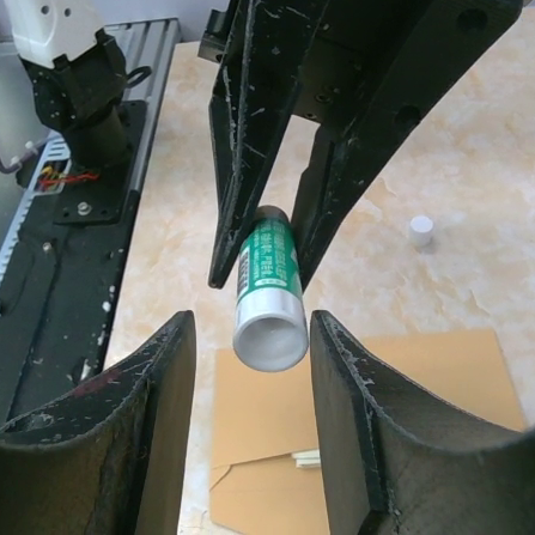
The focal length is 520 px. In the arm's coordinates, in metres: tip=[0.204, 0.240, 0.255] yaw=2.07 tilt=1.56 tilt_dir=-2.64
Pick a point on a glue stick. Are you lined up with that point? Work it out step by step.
Glue stick: at (272, 336)
Where the gripper would land, going straight down: (289, 520)
Offset right in the picture ≈ 0.006 m (measured in the arm's xy plane; from this camera angle, the point appears left of the landing spot)
Offset up in the picture ≈ -0.012 m (measured in the arm's xy plane; from this camera angle, the point appears above the landing spot)
Picture right, in the arm's axes = (cos(yaw), sin(yaw)) = (cos(2.07), sin(2.07)) = (-0.479, 0.878)
Picture up, in the arm's axes = (-sin(yaw), cos(yaw)) = (-0.878, -0.479)
Move = offset right × picture right + offset up × picture up = 0.006 × (-0.479, 0.878) + (-0.012) × (-0.878, -0.479) = (0.008, 0.011) m
Target = tip + move = (0.204, 0.240) + (0.008, 0.011) = (0.212, 0.251) m
Length of the move = √(0.008² + 0.011²) = 0.014 m
Lined up (within 0.02 m)? 0.014 < 0.02, so yes
